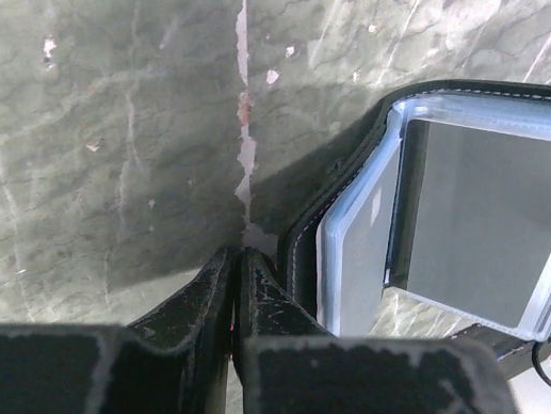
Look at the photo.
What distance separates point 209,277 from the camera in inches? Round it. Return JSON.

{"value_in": 4}

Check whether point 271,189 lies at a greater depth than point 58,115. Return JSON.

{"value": true}

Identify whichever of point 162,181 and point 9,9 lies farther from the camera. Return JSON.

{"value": "point 162,181"}

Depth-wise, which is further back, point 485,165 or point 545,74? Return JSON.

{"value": "point 545,74"}

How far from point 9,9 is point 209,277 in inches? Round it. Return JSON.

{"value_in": 3}

